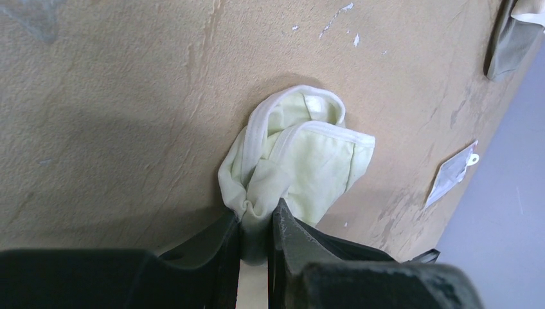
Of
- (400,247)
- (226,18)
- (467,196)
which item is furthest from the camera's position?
(467,196)

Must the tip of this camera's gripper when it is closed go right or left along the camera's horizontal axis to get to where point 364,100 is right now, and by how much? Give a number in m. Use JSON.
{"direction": "right", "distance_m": 0.071}

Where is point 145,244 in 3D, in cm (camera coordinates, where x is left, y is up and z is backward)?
(5.9, -3.9, -12.4)

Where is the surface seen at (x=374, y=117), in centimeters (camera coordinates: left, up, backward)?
(-7.8, 3.1, -21.9)

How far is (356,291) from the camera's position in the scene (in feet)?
0.104

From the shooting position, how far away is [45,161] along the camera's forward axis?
87 millimetres

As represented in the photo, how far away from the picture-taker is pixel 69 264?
0.108 feet

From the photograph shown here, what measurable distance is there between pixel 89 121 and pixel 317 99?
0.112m

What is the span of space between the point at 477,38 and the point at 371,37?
0.218 meters

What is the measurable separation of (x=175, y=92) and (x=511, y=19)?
1.411 ft

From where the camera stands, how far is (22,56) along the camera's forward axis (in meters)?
0.075

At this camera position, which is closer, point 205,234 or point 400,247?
point 205,234

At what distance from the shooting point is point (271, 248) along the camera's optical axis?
0.129 meters

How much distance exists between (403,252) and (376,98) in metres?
0.358

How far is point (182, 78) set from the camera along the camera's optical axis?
106 mm

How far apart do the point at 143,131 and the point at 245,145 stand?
0.047 meters

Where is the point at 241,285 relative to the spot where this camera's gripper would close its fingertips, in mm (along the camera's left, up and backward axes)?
(16, -62, -38)

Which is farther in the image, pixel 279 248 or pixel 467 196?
pixel 467 196

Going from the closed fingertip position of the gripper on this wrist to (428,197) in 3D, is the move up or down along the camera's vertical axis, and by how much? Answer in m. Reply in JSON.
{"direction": "down", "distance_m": 0.037}

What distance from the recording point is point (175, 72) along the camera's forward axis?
104mm

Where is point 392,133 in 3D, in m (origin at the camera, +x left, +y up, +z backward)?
(-0.106, 0.022, -0.253)

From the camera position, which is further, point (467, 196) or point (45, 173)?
point (467, 196)

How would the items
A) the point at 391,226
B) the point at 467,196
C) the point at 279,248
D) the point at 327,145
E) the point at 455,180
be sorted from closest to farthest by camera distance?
the point at 279,248 → the point at 327,145 → the point at 391,226 → the point at 455,180 → the point at 467,196

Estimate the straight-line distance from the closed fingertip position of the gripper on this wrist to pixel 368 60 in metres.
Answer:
0.118

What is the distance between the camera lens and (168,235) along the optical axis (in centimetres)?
13.0

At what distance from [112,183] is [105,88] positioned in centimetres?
3.5

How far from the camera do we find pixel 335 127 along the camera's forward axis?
16.5cm
